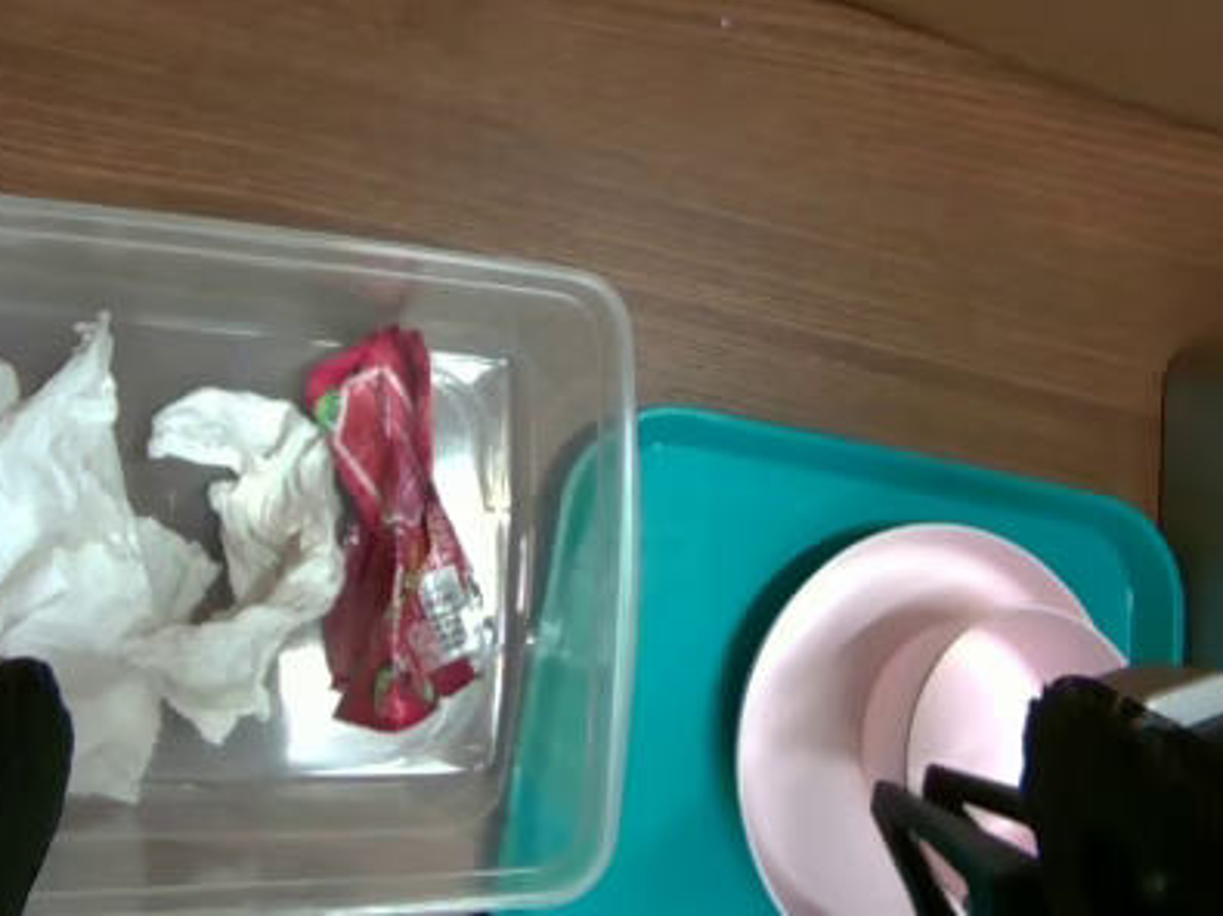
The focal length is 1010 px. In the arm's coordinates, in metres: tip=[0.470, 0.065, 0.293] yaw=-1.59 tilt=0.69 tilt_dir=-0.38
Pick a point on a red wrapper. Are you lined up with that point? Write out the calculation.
Red wrapper: at (388, 530)
Spot straight below the gripper: (333, 588)
Gap right in the picture ≈ 0.019 m
Gap up in the picture ≈ 0.019 m
Picture right, in the arm's axes = (cos(yaw), sin(yaw)) = (cos(-1.59), sin(-1.59)) = (-0.019, -1.000)
Picture up, in the arm's axes = (-sin(yaw), cos(yaw)) = (1.000, -0.019)
Move = gap right · picture right + gap up · picture up = 0.019 · (-0.019, -1.000) + 0.019 · (1.000, -0.019) = (0.019, -0.019) m
New position = tip + move = (0.470, 0.065) + (0.019, -0.019) = (0.489, 0.046) m
Distance to move = √(0.019² + (-0.019)²) = 0.027 m
Lined up (within 0.02 m)? 0.027 ≥ 0.02, so no
